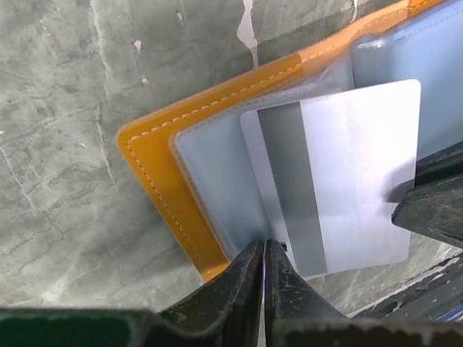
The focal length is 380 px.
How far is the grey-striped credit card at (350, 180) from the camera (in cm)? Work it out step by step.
Actual size ≈ 5.3 cm
Edges: (262, 198), (414, 168)
Size in the image = √((414 - 262)² + (198 - 168)²) = 155 px
Depth = focal length · actual size / size in the image = 380 · 5.3 / 155 = 13.0 cm
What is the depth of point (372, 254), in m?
0.160
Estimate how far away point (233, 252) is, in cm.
14.3
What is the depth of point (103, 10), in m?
0.091
